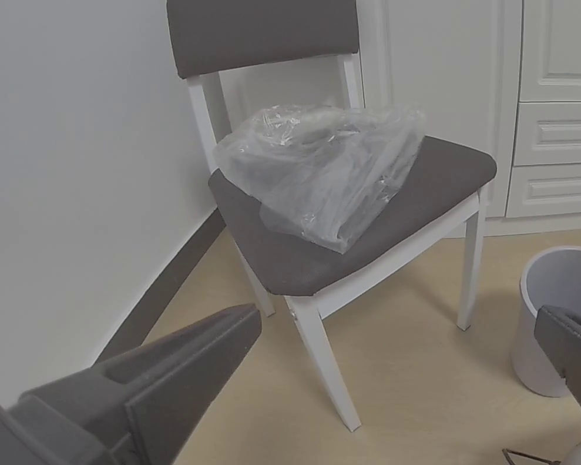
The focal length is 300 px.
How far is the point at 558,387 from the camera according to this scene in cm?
40.3

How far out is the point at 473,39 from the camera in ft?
1.67

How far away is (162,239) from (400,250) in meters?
0.79

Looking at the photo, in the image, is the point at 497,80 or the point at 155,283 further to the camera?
the point at 155,283

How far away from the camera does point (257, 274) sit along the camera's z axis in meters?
0.32

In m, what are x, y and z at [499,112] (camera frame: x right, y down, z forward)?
(0.503, -0.285, 0.588)

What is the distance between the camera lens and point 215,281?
3.321 feet

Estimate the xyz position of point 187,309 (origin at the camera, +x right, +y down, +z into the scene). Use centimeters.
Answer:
(-30.7, 22.8, 93.5)

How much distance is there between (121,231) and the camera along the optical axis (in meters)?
0.81

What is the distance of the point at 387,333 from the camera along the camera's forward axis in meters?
0.70

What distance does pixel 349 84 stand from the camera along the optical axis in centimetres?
62.9

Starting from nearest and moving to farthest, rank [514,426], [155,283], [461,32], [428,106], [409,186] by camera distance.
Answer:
[409,186] → [514,426] → [461,32] → [428,106] → [155,283]

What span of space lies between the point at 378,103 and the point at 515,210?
20.71 inches

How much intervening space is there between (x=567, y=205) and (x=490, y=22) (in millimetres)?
609

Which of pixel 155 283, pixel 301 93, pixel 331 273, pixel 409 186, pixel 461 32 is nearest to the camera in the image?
pixel 331 273

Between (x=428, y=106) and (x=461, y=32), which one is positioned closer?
(x=461, y=32)

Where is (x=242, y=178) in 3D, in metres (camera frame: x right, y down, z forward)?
(-0.058, -0.062, 0.371)

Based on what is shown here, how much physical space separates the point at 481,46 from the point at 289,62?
0.48m

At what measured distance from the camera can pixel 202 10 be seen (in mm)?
444

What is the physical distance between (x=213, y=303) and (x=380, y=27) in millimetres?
865

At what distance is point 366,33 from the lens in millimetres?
592

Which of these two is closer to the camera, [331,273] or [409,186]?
[331,273]

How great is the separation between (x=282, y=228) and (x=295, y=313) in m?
0.10
